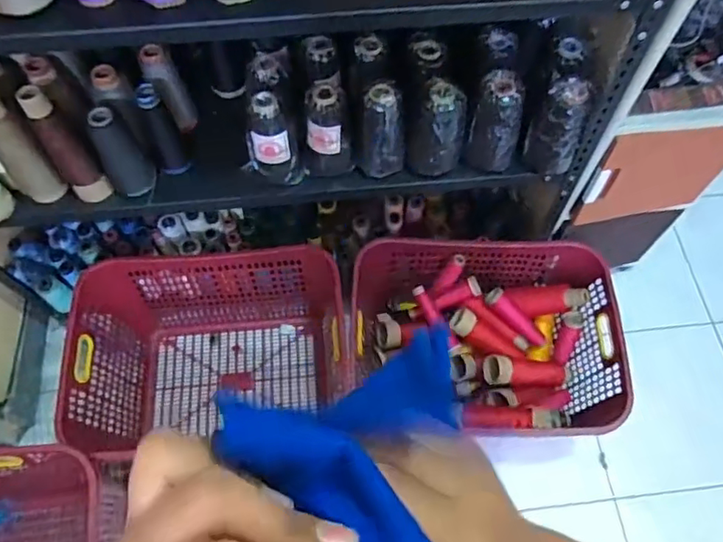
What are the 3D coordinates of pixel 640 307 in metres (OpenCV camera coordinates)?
(0.744, 0.097, 1.481)

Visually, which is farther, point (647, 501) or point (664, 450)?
point (664, 450)

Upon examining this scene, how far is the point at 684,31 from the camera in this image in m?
0.968

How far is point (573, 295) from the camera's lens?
1240mm

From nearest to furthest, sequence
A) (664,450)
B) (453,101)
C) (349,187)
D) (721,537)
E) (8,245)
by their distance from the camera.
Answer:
(453,101), (349,187), (721,537), (8,245), (664,450)

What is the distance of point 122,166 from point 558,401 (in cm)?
103.2

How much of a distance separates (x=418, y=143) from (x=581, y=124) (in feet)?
0.891

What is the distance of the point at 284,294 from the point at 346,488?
3.844 ft

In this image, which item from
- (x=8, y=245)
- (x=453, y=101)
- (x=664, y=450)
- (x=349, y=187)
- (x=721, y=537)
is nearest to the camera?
(x=453, y=101)

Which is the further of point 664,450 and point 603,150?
point 664,450

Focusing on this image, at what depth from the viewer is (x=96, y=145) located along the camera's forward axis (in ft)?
3.066

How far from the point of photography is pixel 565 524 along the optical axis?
128.3 cm

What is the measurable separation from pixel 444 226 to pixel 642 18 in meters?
0.666

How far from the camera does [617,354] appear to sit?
112.6cm

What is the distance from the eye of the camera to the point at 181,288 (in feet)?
4.253

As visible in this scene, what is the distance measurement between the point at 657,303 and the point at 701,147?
1.521 ft

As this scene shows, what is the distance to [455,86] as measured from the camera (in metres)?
0.901

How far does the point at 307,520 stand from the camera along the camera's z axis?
6.88 inches

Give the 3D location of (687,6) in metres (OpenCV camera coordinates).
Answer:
(0.436, -0.354, 0.743)

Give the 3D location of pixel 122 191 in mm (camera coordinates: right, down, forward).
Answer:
(-416, -138, 992)

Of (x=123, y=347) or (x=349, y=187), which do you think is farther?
(x=123, y=347)

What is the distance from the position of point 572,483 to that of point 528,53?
94.3 centimetres

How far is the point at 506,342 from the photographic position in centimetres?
129.7
